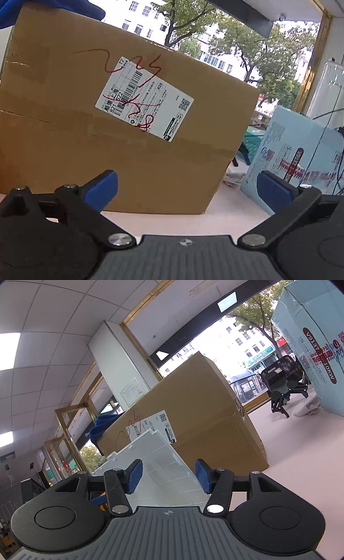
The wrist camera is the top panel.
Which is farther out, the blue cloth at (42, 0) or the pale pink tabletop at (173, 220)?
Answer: pale pink tabletop
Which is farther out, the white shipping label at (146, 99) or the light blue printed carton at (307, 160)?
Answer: light blue printed carton
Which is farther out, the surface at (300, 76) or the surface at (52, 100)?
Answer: surface at (300, 76)
